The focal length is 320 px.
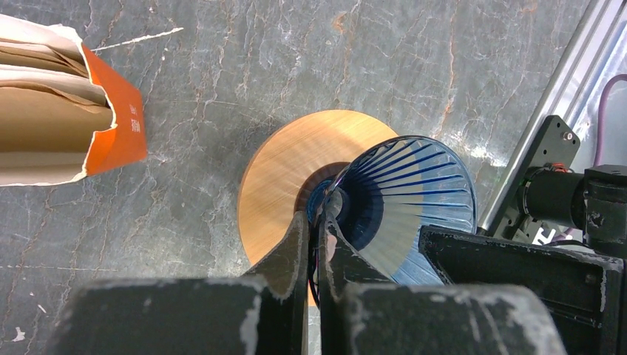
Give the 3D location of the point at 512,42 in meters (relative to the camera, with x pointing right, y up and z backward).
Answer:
(0.226, 0.158, -0.369)

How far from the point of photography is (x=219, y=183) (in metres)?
0.268

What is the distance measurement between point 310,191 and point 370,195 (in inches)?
1.49

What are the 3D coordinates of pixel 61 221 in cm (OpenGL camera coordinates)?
(-18.7, -3.1, -23.0)

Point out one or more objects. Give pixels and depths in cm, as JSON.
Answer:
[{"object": "dripper", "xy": [414, 186], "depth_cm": 18.0}, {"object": "open orange box", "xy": [114, 133], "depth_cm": 13.2}, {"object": "round wooden collar", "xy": [296, 163], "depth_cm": 17.9}]

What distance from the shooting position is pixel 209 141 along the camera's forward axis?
26.1 cm

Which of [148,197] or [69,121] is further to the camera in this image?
[148,197]

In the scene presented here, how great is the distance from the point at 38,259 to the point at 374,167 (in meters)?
0.247

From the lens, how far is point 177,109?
25.0cm

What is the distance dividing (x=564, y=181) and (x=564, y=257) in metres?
0.288

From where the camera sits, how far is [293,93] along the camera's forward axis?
11.10 inches

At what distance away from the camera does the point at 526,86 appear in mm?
386

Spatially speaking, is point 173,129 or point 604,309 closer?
point 604,309

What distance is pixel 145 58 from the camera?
0.238m

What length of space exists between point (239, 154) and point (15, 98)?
0.153m

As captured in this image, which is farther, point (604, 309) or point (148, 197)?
point (148, 197)

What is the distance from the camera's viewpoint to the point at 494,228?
38.3 cm

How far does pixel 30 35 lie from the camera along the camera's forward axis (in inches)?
4.66
